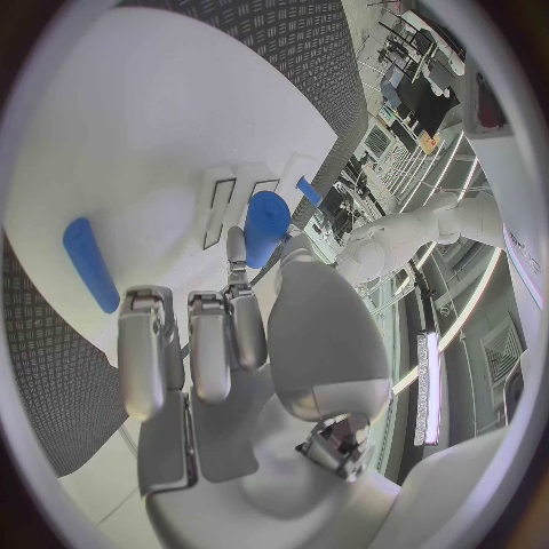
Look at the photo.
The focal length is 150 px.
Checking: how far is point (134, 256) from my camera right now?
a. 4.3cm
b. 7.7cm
b
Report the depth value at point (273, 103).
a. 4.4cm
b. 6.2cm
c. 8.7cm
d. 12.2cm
c
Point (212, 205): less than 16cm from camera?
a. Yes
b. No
a
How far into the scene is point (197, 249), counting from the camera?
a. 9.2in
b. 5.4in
b
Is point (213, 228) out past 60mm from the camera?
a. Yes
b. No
a
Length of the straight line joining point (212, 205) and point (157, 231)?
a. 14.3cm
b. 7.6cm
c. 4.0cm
c
